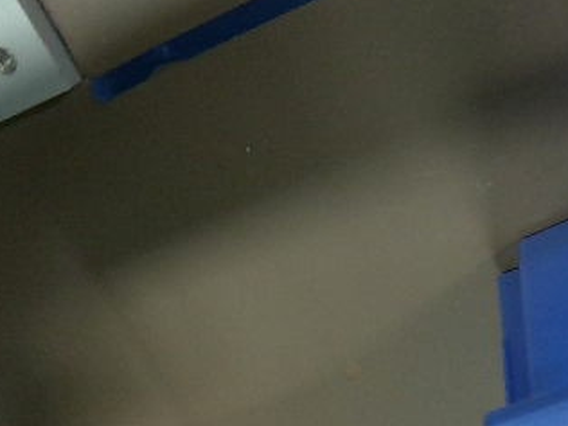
Input: From the camera, how far is pixel 62,182, in cm? Roughly is fine.
Output: Around 37 cm.
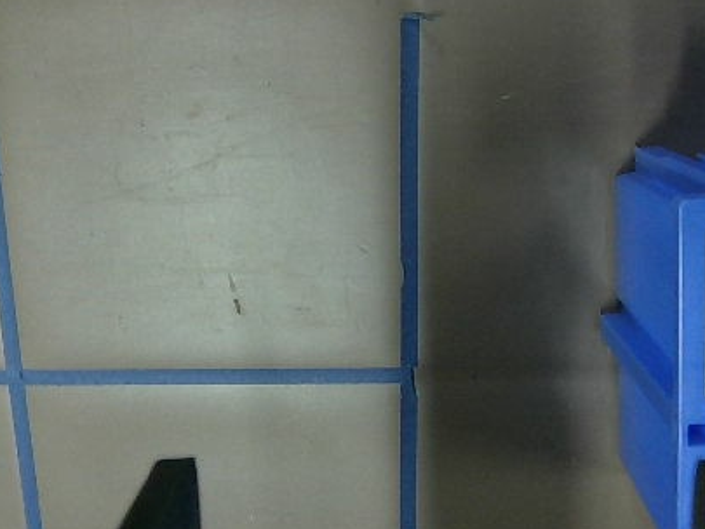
Input: From the camera, how far is pixel 643,152, in cm? Roughly is fine.
Output: Around 43 cm.
